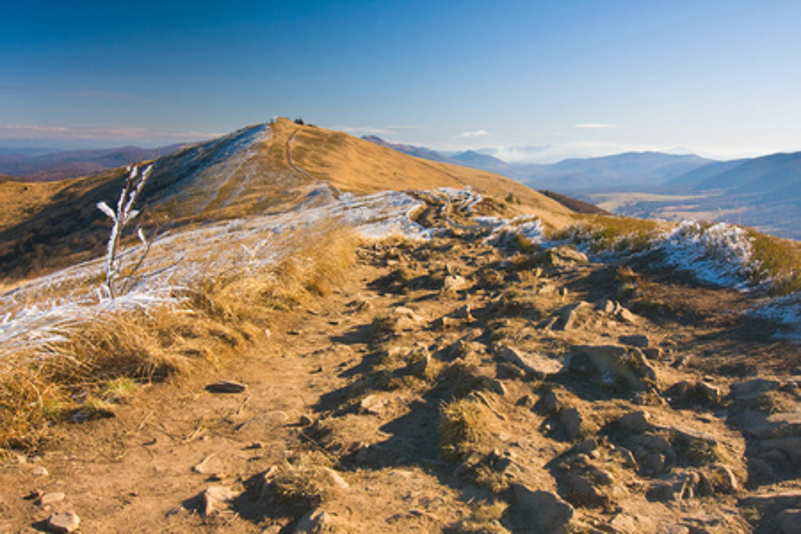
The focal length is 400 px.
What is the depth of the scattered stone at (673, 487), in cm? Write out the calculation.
Opposite edges: (646, 492), (699, 482)
Physical span ≈ 34.1 cm
Apparent span = √((699 − 646)² + (492 − 482)²) = 54 px
Depth = focal length × physical span ÷ apparent span = 400 × 34.1 ÷ 54 = 252.6 cm
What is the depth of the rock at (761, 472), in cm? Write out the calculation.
Opposite edges: (748, 472), (775, 472)
Physical span ≈ 18.0 cm
Apparent span = 775 − 748 = 27 px
Depth = focal length × physical span ÷ apparent span = 400 × 18.0 ÷ 27 = 266.7 cm
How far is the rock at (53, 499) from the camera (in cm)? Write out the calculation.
Opposite edges: (39, 500), (64, 496)
Physical span ≈ 16.3 cm
Apparent span = √((64 − 39)² + (500 − 496)²) = 25 px
Depth = focal length × physical span ÷ apparent span = 400 × 16.3 ÷ 25 = 260.8 cm
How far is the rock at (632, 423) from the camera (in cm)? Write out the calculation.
Opposite edges: (617, 421), (649, 421)
Physical span ≈ 25.8 cm
Apparent span = 649 − 617 = 32 px
Depth = focal length × physical span ÷ apparent span = 400 × 25.8 ÷ 32 = 322.5 cm
